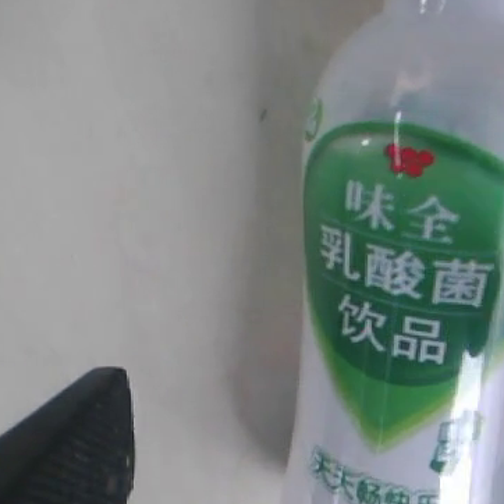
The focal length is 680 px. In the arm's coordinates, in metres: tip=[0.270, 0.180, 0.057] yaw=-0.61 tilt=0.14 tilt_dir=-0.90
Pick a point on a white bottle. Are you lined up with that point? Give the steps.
White bottle: pixel (429, 283)
Spot straight below the gripper: (314, 326)
Error right in the picture ≈ 0.020 m
Error up in the picture ≈ 0.017 m
Picture right, in the arm's axes = (cos(yaw), sin(yaw)) = (cos(-0.61), sin(-0.61)) = (0.820, -0.573)
Picture up, in the arm's axes = (-sin(yaw), cos(yaw)) = (0.573, 0.820)
Move = error right × picture right + error up × picture up = 0.020 × (0.820, -0.573) + 0.017 × (0.573, 0.820) = (0.026, 0.002) m
Goal = tip + move = (0.270, 0.180) + (0.026, 0.002) = (0.296, 0.182) m
Length of the move = √(0.026² + 0.002²) = 0.026 m
Lined up (within 0.02 m)? 0.026 ≥ 0.02, so no
